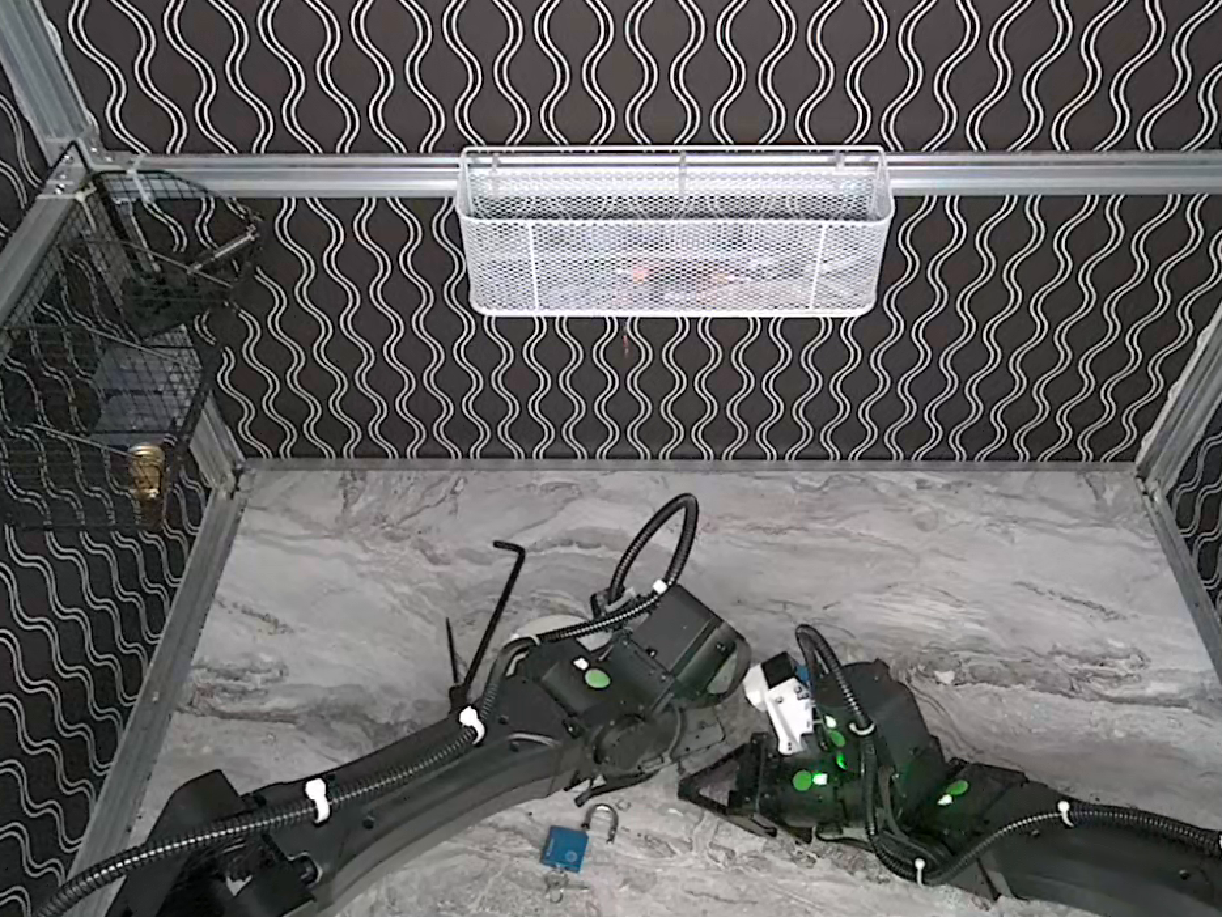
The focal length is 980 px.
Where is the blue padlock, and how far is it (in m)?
(563, 847), 0.908 m
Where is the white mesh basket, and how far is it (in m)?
(793, 245), 0.959 m
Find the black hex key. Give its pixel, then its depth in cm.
(505, 593), 110.1 cm
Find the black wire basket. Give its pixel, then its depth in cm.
(89, 402), 93.1 cm
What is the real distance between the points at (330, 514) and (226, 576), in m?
0.137
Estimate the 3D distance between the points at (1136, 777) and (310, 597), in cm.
88.4
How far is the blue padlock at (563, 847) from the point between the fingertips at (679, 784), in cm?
15.4
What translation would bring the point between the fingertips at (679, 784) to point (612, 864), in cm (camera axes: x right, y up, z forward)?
-5.9, -9.3, 8.3
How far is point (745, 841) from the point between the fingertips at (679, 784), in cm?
13.8
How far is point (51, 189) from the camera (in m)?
0.902
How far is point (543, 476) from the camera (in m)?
1.219
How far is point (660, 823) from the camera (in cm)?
92.9
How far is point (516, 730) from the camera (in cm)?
54.8
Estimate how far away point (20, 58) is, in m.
0.845
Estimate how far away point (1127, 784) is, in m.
0.960
